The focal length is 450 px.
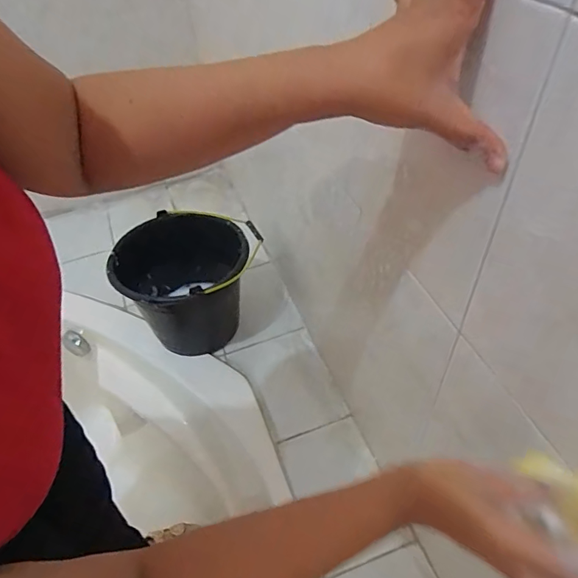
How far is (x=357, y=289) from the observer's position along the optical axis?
24.53 inches

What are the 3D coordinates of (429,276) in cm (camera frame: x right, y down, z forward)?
(13.2, -1.1, 42.6)

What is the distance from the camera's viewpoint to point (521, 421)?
1.171 ft

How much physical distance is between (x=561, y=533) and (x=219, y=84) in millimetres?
389

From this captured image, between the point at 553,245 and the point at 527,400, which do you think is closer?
the point at 553,245

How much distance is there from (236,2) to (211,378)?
91.4cm

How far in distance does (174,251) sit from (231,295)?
16.6 centimetres

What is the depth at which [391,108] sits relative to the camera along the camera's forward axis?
0.292 metres

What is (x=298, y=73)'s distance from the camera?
308mm

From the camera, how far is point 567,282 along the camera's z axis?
10.70 inches

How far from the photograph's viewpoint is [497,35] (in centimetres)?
27.2

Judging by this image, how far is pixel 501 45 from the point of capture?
10.68 inches

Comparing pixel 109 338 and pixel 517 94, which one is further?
pixel 109 338

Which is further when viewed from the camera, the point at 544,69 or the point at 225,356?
the point at 225,356

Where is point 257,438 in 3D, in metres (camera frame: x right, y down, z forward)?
(-0.061, 0.294, 0.856)

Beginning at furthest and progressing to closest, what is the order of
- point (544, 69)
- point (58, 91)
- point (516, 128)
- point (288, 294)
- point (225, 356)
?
point (288, 294), point (225, 356), point (58, 91), point (516, 128), point (544, 69)

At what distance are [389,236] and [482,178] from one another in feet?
0.535

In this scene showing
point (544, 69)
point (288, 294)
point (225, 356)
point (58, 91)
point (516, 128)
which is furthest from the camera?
point (288, 294)

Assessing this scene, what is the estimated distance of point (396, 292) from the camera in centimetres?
50.8

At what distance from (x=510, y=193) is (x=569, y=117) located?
6.2cm

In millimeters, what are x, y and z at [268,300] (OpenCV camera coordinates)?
(-53, 31, 1125)

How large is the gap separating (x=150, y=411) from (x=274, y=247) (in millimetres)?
534

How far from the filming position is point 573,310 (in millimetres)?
270
